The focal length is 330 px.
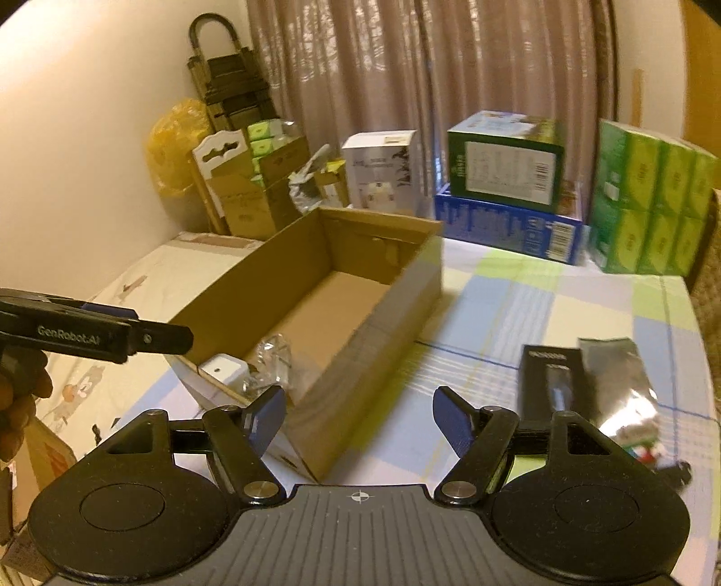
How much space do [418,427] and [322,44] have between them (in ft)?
5.982

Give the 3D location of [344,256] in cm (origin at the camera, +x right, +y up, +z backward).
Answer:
(-2.5, 9.5, -56.9)

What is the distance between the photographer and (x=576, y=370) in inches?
12.59

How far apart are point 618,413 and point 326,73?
188.0 centimetres

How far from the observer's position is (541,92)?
3.435 ft

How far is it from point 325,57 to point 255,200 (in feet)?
3.066

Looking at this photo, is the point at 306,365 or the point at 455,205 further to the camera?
the point at 455,205

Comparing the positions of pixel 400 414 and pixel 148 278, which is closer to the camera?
pixel 400 414

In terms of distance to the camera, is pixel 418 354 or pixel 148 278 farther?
pixel 148 278

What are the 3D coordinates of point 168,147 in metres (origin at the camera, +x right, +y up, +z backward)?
(-0.879, 0.758, -1.234)

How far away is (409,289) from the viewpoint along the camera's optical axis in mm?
382

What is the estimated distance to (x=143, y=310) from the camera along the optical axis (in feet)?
3.694

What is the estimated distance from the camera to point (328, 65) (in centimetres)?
141.5

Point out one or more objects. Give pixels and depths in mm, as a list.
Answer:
- checked tablecloth [517,315]: 459 mm
- black box [547,383]: 317 mm

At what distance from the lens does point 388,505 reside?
54 millimetres

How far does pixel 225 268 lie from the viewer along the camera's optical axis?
1.240 m

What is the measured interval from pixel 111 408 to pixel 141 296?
1.963ft

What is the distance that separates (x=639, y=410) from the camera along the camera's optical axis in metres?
0.244
